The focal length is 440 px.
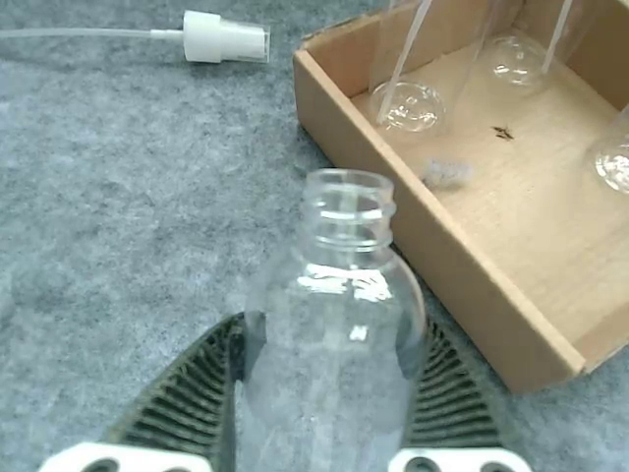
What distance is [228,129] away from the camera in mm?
211

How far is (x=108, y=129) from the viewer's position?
208 millimetres

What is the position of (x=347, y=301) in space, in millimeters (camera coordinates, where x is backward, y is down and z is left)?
(-91, 13, -4)

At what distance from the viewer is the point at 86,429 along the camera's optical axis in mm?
151

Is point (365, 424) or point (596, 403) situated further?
point (596, 403)

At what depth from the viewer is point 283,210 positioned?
19.3cm

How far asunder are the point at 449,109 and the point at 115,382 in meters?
0.189

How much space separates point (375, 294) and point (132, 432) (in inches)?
2.02

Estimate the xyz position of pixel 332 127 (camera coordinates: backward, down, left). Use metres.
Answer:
(-0.180, -0.045, -0.003)

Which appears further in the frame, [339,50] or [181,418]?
[339,50]

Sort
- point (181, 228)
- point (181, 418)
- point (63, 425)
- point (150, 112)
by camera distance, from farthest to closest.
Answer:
1. point (150, 112)
2. point (181, 228)
3. point (63, 425)
4. point (181, 418)

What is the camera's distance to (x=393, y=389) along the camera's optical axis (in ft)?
0.317

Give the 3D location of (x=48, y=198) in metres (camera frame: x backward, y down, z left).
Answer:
(-0.190, -0.016, 0.118)

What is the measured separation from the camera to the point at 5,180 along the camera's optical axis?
0.192 m

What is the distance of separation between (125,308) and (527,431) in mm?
154

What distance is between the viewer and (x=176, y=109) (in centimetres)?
21.5

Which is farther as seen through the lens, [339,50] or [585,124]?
[585,124]

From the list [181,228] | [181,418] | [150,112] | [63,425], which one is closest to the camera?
[181,418]

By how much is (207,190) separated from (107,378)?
8.4cm

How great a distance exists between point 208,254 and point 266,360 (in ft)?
0.304

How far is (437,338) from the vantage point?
107 millimetres

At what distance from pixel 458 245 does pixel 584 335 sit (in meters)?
0.074

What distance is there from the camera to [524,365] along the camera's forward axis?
0.144m
